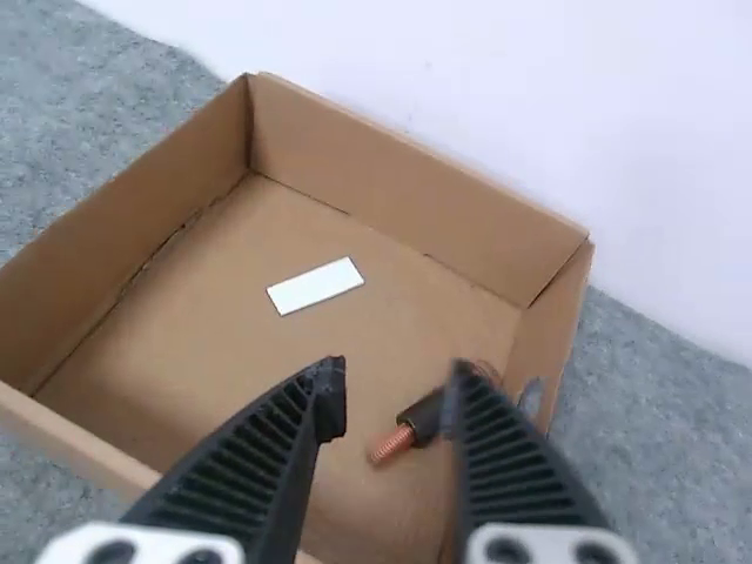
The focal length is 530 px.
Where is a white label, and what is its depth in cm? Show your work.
Location: (314, 286)
Opposite edges: (272, 303), (357, 269)
Span in pixels = sqrt((357 - 272)^2 + (303 - 269)^2) = 92 px
True span: about 5.0 cm
Distance = focal length * true span / span in pixels = 530 * 5.0 / 92 = 28.8 cm
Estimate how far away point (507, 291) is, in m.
0.298
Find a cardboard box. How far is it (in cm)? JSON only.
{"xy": [389, 201], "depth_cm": 28.7}
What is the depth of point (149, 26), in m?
0.353
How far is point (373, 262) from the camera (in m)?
0.296
